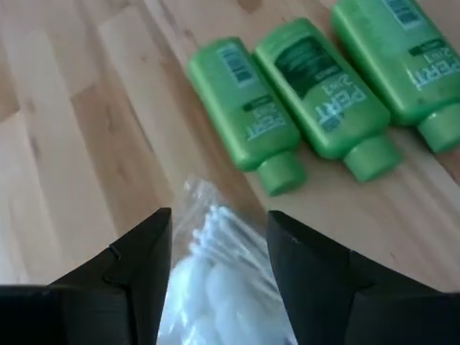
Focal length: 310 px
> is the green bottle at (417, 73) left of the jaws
no
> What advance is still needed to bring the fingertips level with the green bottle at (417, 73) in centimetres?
5.6
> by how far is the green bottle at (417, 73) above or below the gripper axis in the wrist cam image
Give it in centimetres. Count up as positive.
5.1
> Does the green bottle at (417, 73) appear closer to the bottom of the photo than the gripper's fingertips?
no
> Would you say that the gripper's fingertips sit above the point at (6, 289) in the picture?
yes
